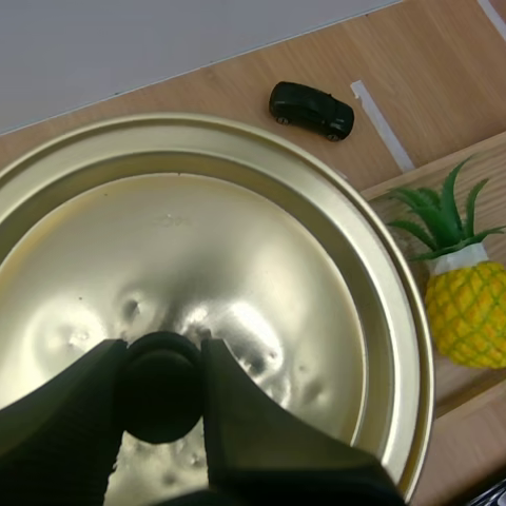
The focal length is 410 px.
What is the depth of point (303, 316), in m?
0.155
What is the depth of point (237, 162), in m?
0.152
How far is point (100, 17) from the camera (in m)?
0.329
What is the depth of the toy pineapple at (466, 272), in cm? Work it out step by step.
Actual size ~ 11.4 cm
Edges: (436, 192), (502, 366)
Apparent size = sqrt((502 - 436)**2 + (366 - 192)**2) = 186 px
Distance from the camera = focal length * actual size / apparent size = 410 * 11.4 / 186 = 25.1 cm
